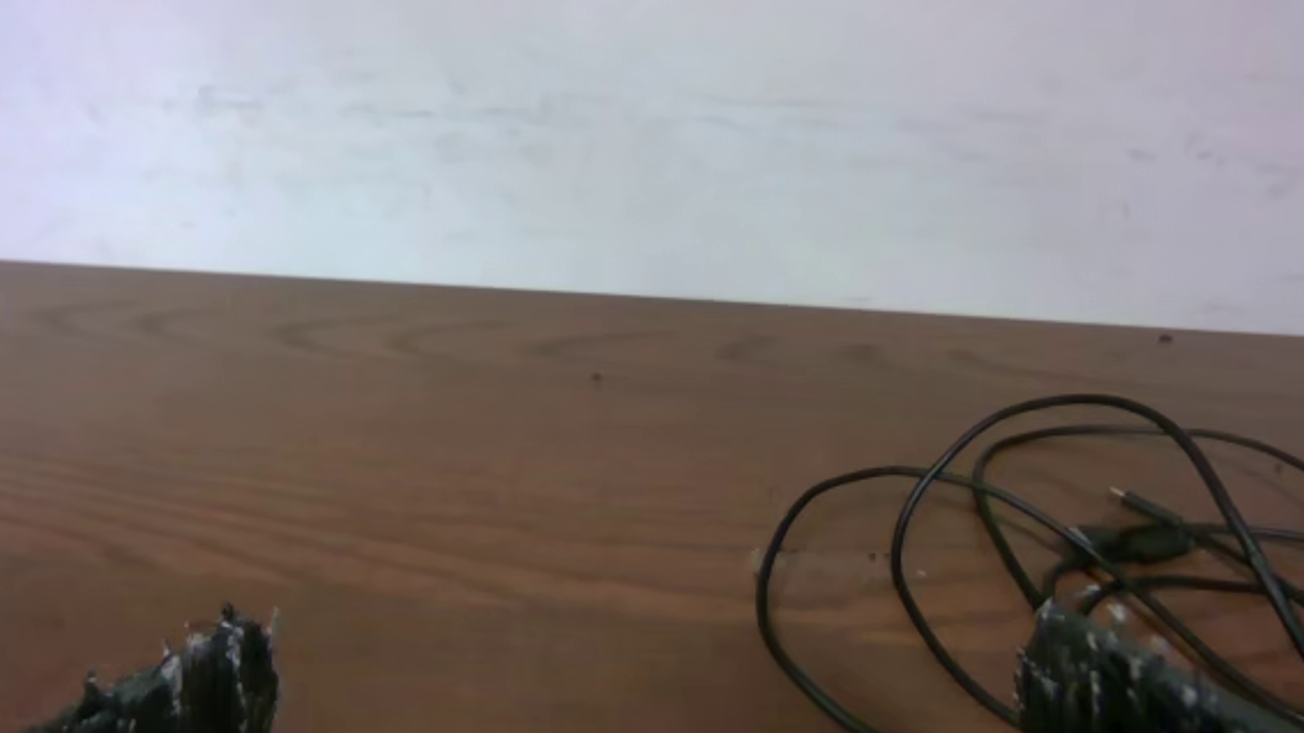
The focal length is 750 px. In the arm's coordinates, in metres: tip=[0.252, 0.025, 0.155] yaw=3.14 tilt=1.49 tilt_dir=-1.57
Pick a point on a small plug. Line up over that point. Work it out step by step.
Small plug: at (1150, 542)
Spot straight below the gripper: below the picture
Error right in the picture: about 0.246 m
Error up in the picture: about 0.215 m
Picture right, in the arm's axes = (cos(yaw), sin(yaw)) = (cos(3.14), sin(3.14)) = (-1.000, 0.002)
Picture up, in the arm's axes = (-sin(yaw), cos(yaw)) = (-0.002, -1.000)
Move = error right * picture right + error up * picture up = 0.246 * (-1.000, 0.002) + 0.215 * (-0.002, -1.000) = (-0.246, -0.215) m
Target = tip + move = (0.252, 0.025) + (-0.246, -0.215) = (0.006, -0.190) m
Length of the move = sqrt((-0.246)^2 + (-0.215)^2) = 0.327 m
Already lined up (within 0.02 m)? 0.327 >= 0.02, so no
